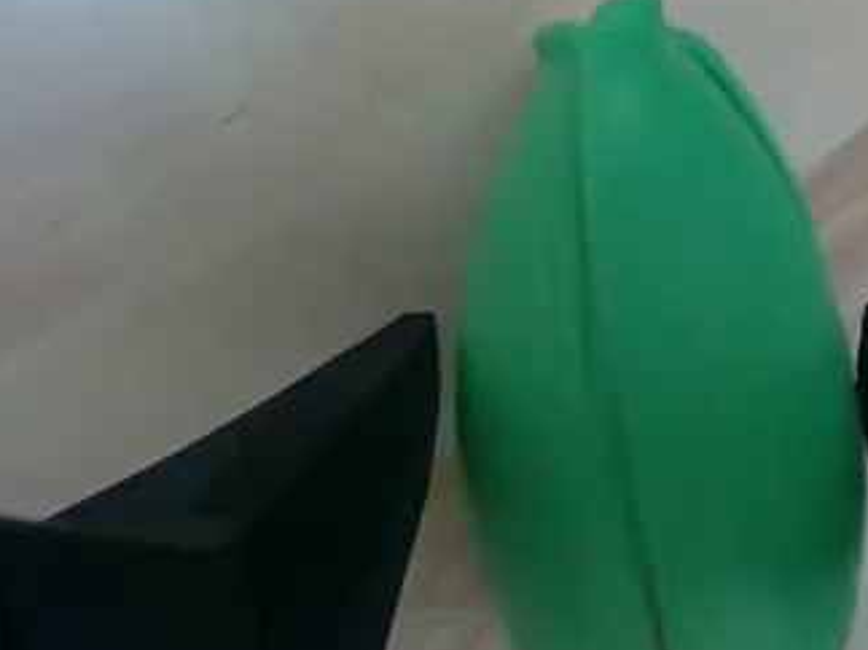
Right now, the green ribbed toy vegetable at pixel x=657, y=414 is 1.6 cm from the gripper tips.
